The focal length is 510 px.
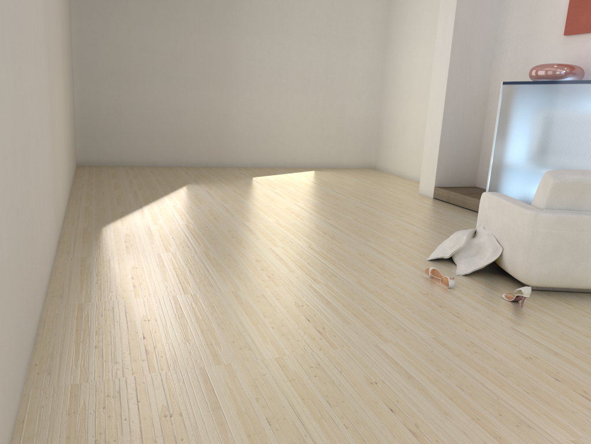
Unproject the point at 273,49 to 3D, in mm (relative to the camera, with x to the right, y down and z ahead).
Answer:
(-385, -2988, 8878)

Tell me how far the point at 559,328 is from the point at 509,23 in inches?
197

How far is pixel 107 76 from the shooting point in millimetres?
8051

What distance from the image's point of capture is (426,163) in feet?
23.8

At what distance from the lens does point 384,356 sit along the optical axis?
2.53 metres

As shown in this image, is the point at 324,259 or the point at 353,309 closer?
the point at 353,309

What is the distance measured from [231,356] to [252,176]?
5.93 m

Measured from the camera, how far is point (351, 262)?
403 cm

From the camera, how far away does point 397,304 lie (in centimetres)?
322

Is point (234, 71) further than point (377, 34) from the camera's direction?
No

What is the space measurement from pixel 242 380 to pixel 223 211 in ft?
11.2

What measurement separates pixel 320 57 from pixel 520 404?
7966 millimetres

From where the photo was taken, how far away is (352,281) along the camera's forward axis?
359 cm

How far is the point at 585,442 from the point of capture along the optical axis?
1957 millimetres

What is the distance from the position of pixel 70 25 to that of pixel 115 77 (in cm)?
106

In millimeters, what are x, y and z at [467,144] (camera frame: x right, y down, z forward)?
(2395, -1079, 7116)

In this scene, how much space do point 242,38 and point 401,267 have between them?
19.9ft

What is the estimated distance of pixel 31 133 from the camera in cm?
259

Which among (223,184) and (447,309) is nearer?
(447,309)

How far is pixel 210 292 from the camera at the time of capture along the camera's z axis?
3.24m

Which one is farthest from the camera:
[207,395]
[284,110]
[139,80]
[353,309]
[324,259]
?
[284,110]

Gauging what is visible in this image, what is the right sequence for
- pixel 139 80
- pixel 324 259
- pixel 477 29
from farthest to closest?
pixel 139 80 > pixel 477 29 > pixel 324 259

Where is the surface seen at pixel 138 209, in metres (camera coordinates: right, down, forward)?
(-1.66, -0.13, 5.39)
